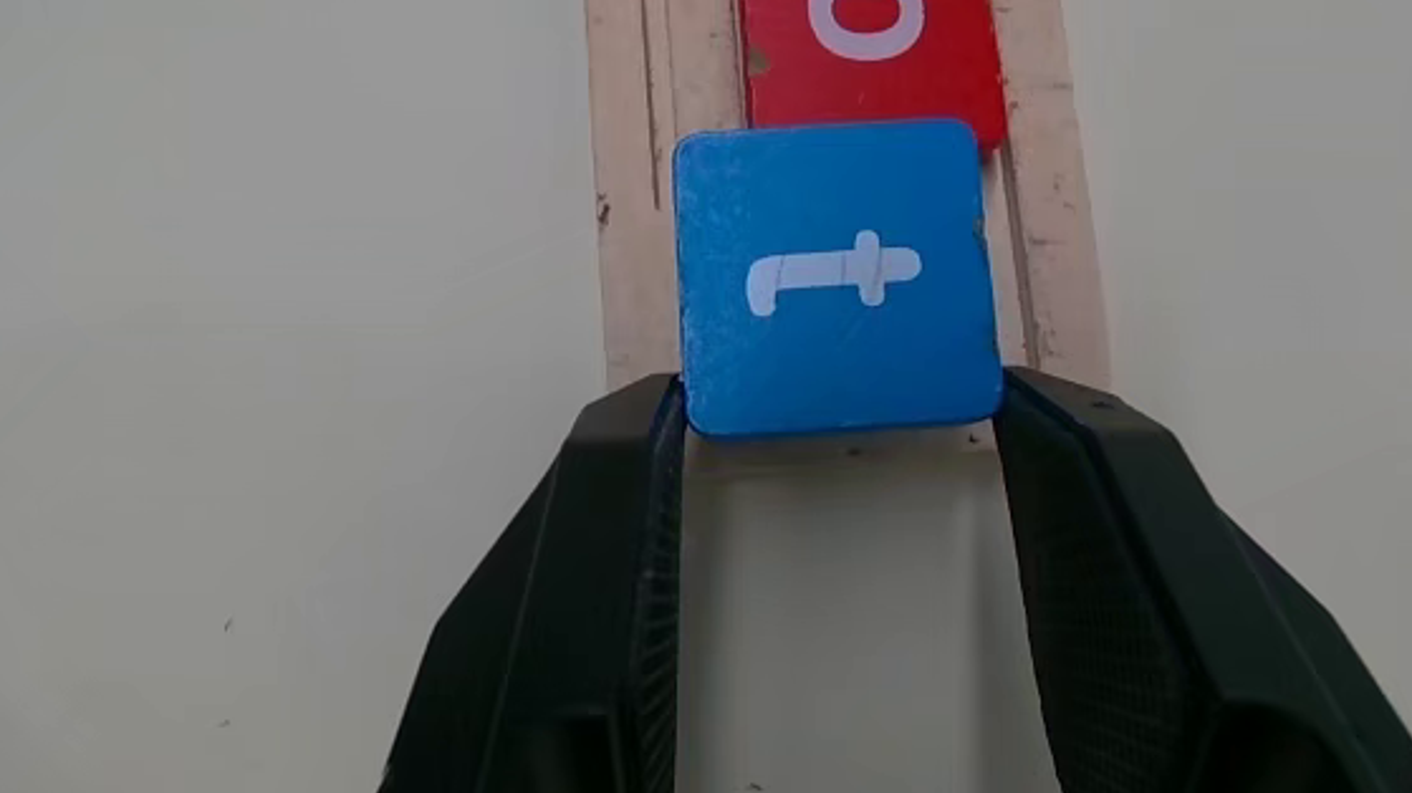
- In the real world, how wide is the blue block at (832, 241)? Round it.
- 1in.
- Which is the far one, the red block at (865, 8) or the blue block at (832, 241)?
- The red block.
